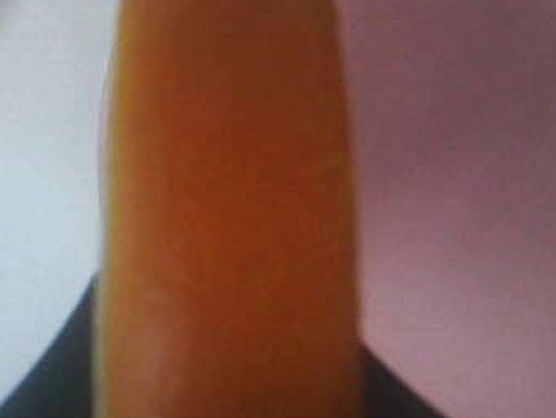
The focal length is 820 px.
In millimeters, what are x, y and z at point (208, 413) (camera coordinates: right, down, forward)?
(-5, 15, 63)

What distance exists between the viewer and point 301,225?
0.217ft

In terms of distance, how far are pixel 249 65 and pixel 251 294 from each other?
1.8 centimetres

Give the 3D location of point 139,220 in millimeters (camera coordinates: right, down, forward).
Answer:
(-11, 1, 64)

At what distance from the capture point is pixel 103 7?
259 mm

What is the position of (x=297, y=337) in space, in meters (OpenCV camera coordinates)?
(0.001, 0.010, 0.066)

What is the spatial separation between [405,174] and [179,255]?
18.5cm

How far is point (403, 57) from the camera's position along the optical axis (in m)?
0.24

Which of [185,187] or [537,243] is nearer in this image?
[185,187]

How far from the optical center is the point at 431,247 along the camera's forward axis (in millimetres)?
245

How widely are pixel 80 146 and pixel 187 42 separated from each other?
0.21 m

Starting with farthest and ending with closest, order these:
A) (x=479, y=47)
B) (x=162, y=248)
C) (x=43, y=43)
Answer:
1. (x=43, y=43)
2. (x=479, y=47)
3. (x=162, y=248)

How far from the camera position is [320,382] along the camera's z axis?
6.7 centimetres

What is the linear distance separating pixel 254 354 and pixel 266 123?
0.059 feet

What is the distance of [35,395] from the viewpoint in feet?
0.28

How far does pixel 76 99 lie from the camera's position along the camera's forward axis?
10.47 inches

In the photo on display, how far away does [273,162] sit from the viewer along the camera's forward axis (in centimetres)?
6.6

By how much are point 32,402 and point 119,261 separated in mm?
27

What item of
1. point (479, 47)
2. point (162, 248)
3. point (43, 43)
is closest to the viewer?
point (162, 248)

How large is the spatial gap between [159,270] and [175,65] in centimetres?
1.7

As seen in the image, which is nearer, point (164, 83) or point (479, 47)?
point (164, 83)

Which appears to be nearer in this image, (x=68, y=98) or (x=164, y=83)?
(x=164, y=83)

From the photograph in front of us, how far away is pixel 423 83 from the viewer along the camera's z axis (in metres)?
0.24
